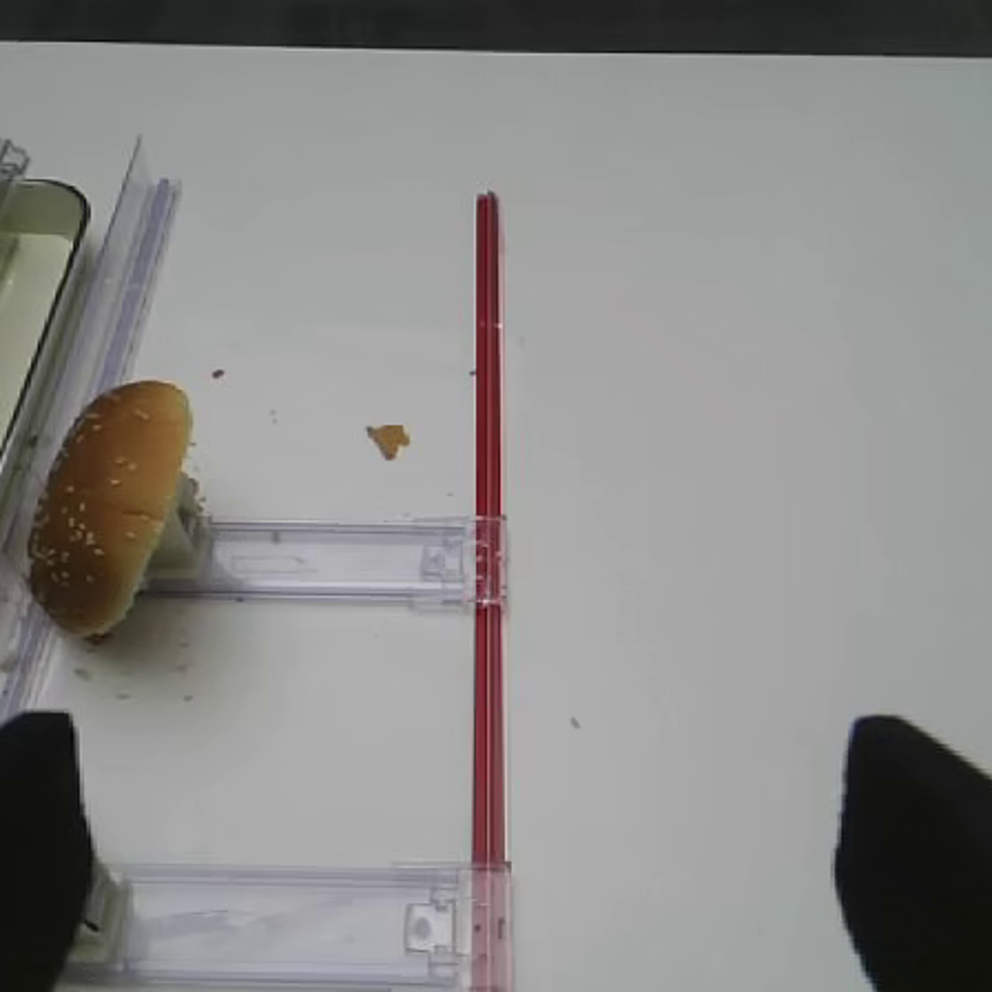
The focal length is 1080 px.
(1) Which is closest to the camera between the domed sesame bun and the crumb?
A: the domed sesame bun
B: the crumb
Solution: A: the domed sesame bun
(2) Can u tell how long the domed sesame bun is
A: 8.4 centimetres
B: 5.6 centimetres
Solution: A: 8.4 centimetres
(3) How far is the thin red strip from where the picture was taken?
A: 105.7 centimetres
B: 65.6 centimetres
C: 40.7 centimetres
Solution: C: 40.7 centimetres
